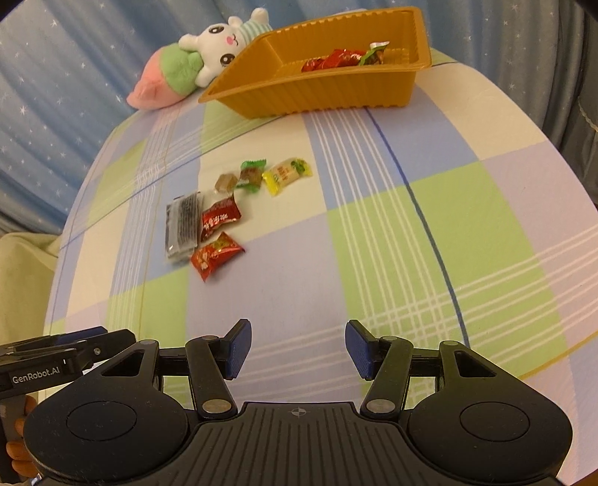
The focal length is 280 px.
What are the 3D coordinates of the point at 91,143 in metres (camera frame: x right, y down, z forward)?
(-0.737, -0.414, 0.735)

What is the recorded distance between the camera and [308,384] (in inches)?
7.05

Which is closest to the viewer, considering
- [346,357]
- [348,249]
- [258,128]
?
[346,357]

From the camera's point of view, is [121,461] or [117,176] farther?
[117,176]

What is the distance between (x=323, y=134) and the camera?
0.925ft

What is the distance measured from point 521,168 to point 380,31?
0.287 m

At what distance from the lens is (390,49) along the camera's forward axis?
0.313 m

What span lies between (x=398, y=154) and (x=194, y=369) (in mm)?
240

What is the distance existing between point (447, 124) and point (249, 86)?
8.33 inches

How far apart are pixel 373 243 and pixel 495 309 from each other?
0.340 ft

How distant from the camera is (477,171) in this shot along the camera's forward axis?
19.7 cm

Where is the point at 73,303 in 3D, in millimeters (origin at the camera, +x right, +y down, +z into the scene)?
(-367, 72, 345)

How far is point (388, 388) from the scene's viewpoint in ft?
0.210

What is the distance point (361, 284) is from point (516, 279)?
4.57 inches

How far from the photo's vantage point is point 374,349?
3.77 inches

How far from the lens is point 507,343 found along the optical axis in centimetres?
13.8

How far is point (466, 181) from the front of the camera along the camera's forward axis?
19.7cm

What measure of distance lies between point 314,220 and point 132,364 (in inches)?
7.39

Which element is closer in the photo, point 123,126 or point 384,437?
point 384,437

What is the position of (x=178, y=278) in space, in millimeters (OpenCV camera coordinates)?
(-123, 20, 269)

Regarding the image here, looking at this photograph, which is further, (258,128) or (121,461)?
(258,128)

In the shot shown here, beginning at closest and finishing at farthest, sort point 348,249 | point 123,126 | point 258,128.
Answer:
point 348,249, point 258,128, point 123,126

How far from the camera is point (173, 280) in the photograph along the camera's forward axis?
27.0 cm
